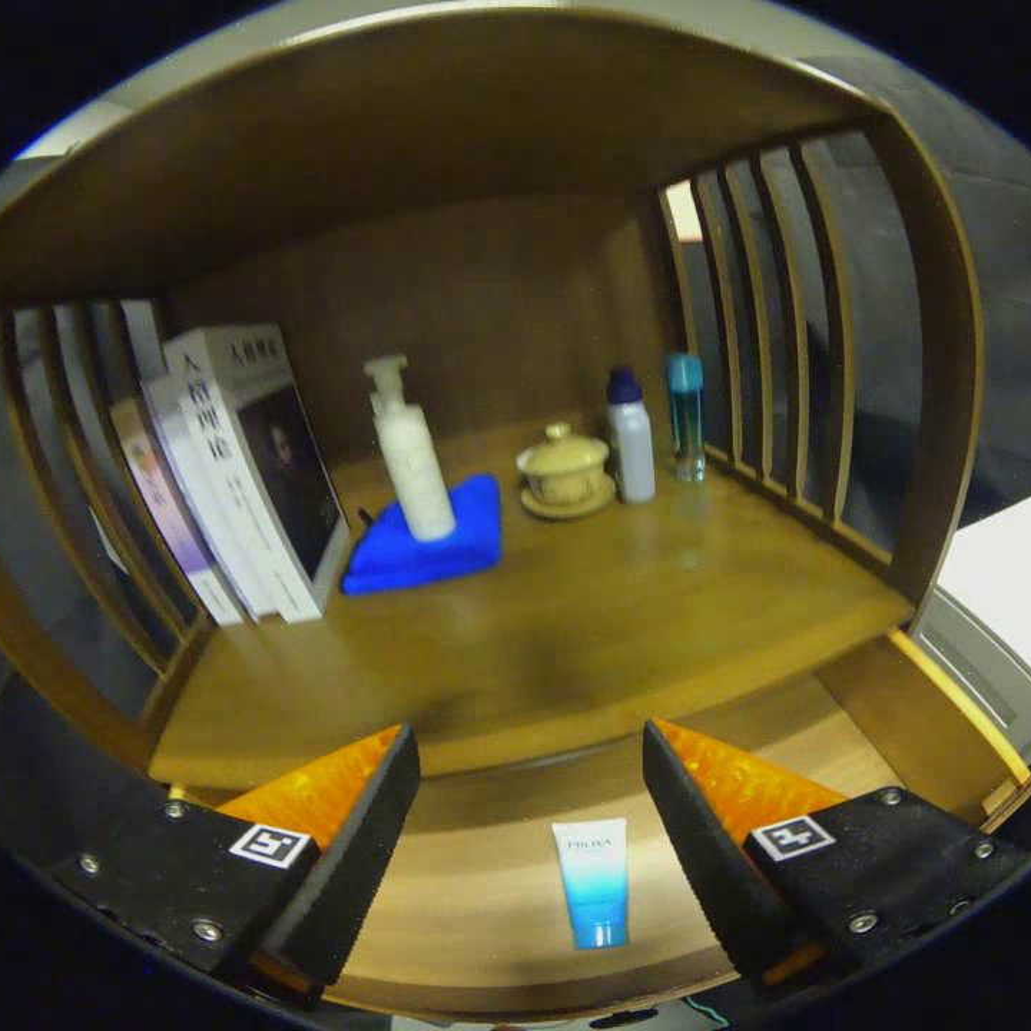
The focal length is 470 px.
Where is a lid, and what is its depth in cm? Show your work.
Location: (564, 453)
Edge pixels: (526, 449), (609, 449)
Apparent span = 609 - 526 = 83 px
Real span ≈ 7.6 cm
Distance from the camera = focal length * real span / apparent span = 470 * 7.6 / 83 = 43.0 cm
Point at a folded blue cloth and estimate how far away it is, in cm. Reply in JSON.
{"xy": [430, 540], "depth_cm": 39.7}
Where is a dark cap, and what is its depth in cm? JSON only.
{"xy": [625, 387], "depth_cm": 37.9}
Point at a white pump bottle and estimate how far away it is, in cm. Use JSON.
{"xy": [410, 453], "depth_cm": 36.9}
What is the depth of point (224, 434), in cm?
26.3
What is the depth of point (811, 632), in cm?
24.3
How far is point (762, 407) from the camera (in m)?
0.359
